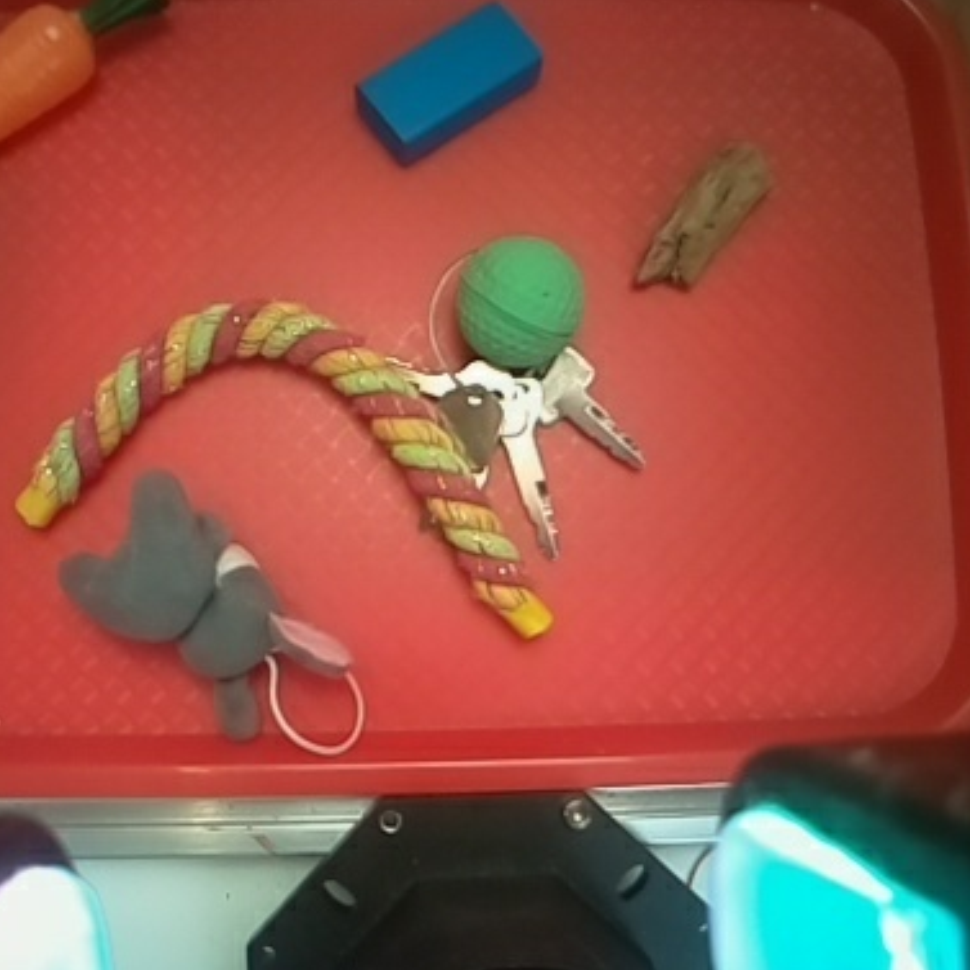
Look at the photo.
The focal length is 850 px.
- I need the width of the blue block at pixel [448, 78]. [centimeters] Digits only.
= 3.3
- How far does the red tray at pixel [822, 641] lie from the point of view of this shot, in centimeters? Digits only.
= 28.4
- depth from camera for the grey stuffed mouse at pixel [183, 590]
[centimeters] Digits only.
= 24.7
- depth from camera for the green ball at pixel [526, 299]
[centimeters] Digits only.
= 26.0
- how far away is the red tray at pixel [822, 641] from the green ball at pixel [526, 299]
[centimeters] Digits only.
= 15.1
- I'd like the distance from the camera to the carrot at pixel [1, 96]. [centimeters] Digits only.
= 27.6
